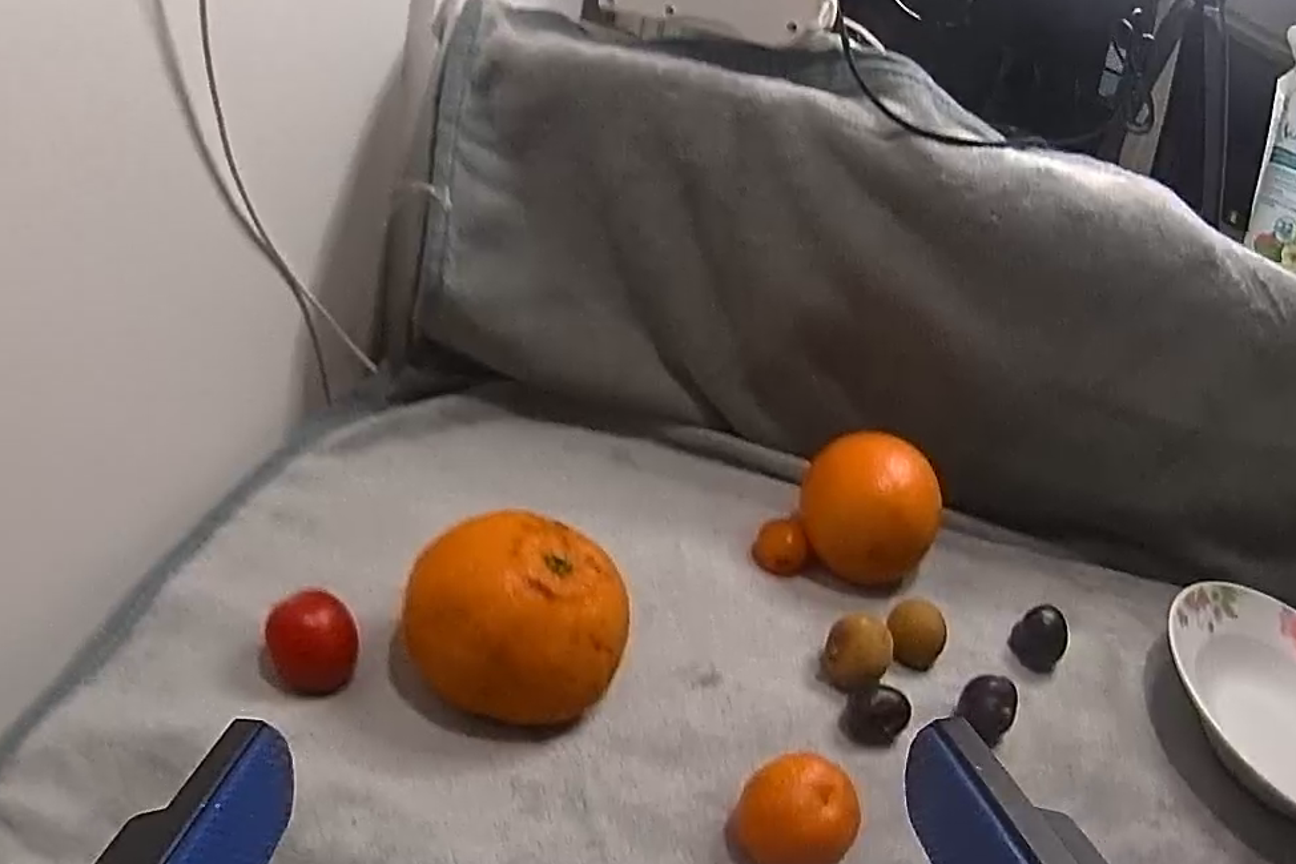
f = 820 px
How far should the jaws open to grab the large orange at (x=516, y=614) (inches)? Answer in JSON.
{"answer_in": 2.8}
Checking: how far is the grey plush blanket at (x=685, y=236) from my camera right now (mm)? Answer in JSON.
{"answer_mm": 389}
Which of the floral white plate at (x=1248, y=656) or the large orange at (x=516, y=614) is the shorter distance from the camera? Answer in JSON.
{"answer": "large orange"}
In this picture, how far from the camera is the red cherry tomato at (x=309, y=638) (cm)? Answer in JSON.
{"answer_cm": 24.4}
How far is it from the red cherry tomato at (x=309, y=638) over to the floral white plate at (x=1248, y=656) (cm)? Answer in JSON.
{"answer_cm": 44.1}
